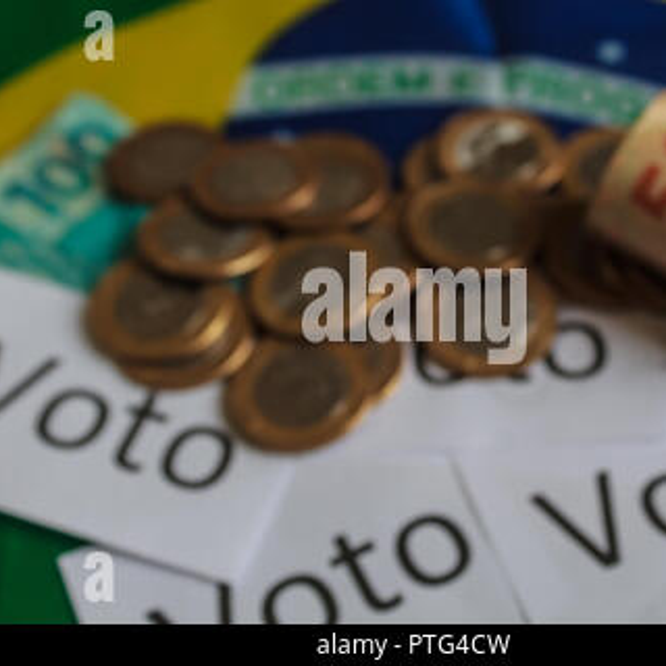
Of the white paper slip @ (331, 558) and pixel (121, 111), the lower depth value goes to the white paper slip @ (331, 558).
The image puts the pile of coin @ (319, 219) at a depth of 35.2 centimetres.
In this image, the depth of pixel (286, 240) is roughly 35.2 centimetres.
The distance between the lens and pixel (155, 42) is 39.1 centimetres.
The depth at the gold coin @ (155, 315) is 34.1 centimetres.
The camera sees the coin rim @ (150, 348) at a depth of 33.5 centimetres.
